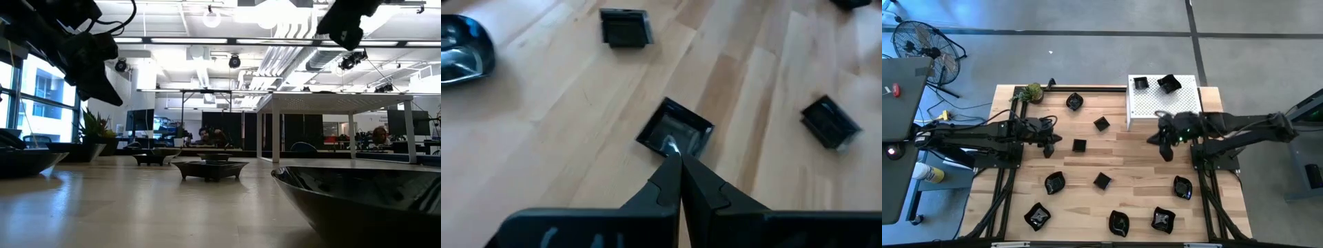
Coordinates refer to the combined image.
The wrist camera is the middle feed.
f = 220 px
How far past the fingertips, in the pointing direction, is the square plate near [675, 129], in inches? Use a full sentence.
The approach-axis offset between the TCP and the square plate near [675, 129] is 4.9 inches.
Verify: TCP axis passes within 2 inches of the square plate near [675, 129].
Yes
